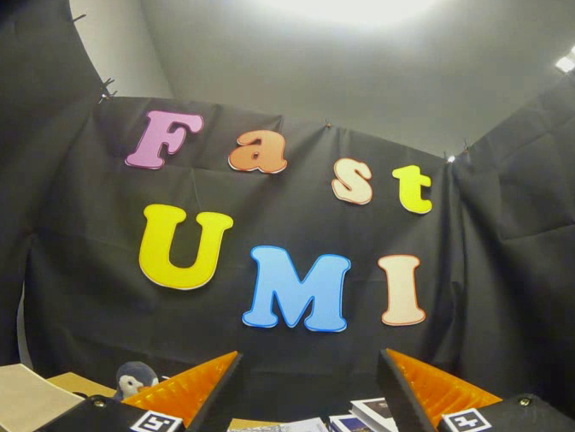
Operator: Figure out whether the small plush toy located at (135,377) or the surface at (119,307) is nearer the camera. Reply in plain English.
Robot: The small plush toy located at (135,377) is the nearer one.
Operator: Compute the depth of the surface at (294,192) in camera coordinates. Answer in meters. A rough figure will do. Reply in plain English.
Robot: 1.05 m from the camera.
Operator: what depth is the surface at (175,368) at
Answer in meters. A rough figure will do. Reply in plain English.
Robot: I'd say 0.71 m.
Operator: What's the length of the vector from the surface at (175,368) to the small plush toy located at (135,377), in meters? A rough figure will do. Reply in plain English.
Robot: ~0.34 m
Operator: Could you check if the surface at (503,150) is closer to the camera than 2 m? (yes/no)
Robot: Yes
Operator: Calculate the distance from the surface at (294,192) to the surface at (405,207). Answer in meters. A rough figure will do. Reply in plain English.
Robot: The distance is about 0.47 m.
